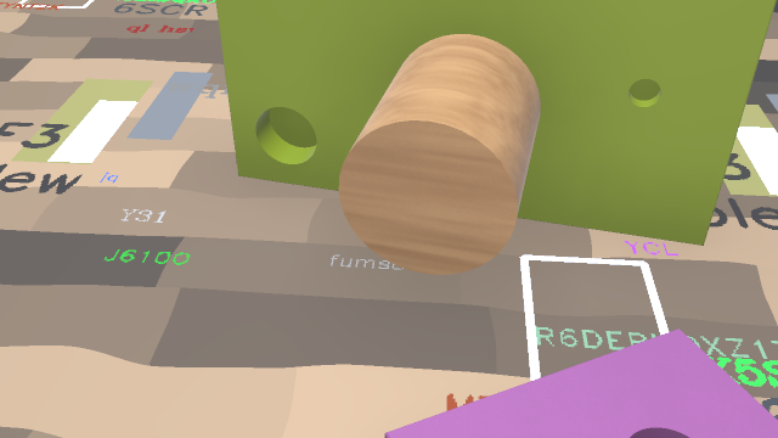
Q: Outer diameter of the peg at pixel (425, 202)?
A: 2.0 inches.
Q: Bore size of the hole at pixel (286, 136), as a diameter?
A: 1.0 inches.
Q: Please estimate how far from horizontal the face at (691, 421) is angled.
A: 0°.
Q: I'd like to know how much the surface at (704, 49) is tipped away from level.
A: 90°.
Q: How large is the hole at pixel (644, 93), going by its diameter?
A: 0.4 inches.
